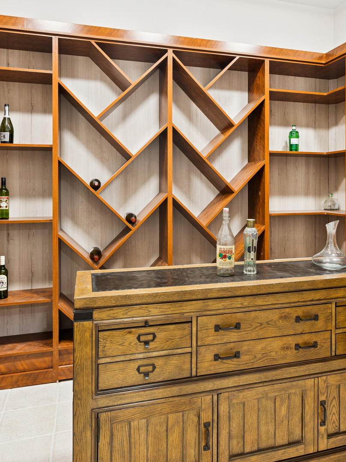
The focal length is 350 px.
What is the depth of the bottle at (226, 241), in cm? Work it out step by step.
Edge pixels: (226, 207), (224, 276)
Physical size: about 32.4 cm
Size in the image = sqrt((226 - 224)^2 + (276 - 207)^2) = 69 px
Depth = focal length * physical size / size in the image = 350 * 32.4 / 69 = 164.3 cm
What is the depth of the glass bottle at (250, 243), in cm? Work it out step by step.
Edge pixels: (250, 218), (250, 274)
Physical size: about 27.0 cm
Size in the image = 274 - 218 = 56 px
Depth = focal length * physical size / size in the image = 350 * 27.0 / 56 = 168.8 cm
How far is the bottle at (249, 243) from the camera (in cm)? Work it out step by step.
Edge pixels: (250, 218), (250, 274)
Physical size: about 27.0 cm
Size in the image = 274 - 218 = 56 px
Depth = focal length * physical size / size in the image = 350 * 27.0 / 56 = 168.8 cm
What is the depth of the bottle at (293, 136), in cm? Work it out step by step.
Edge pixels: (294, 124), (293, 151)
Physical size: about 23.0 cm
Size in the image = sqrt((294 - 293)^2 + (151 - 124)^2) = 27 px
Depth = focal length * physical size / size in the image = 350 * 23.0 / 27 = 298.1 cm
